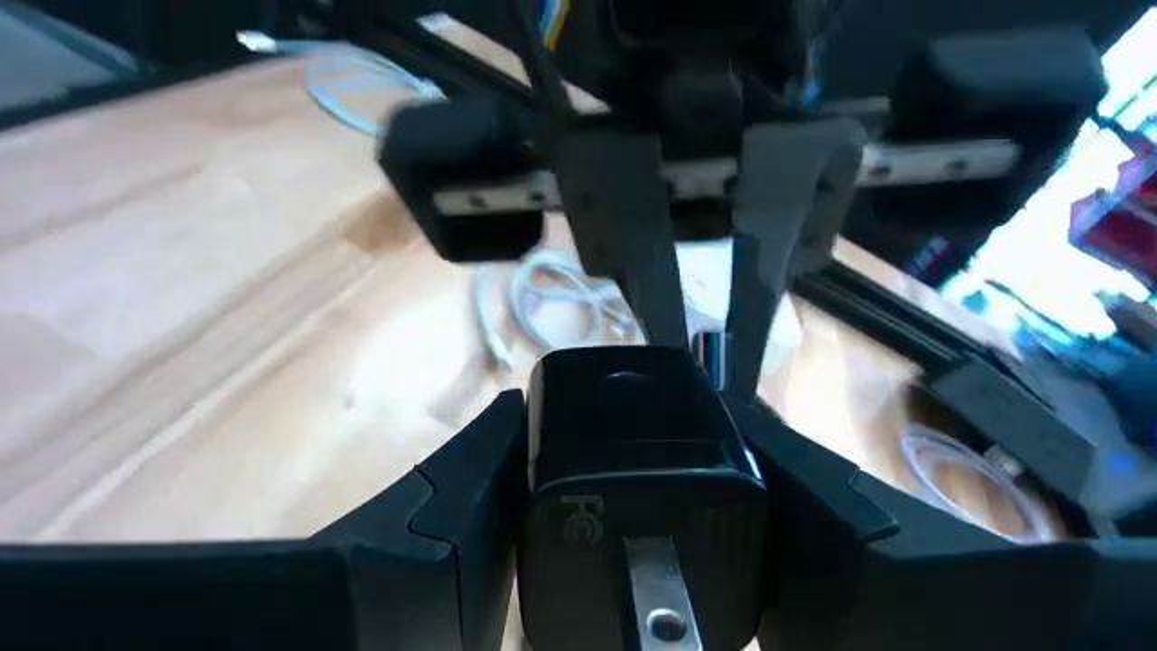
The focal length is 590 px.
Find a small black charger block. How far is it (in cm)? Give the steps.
Position in the image: (644, 472)
Edge pixels: (532, 499), (765, 499)
Apparent size = 765 − 532 = 233 px
Physical size ≈ 2.9 cm
Depth = focal length × physical size / apparent size = 590 × 2.9 / 233 = 7.3 cm
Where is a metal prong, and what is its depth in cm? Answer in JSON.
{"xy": [664, 615], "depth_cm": 6.4}
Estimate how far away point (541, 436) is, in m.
0.081
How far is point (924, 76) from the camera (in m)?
0.148
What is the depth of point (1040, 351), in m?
2.993
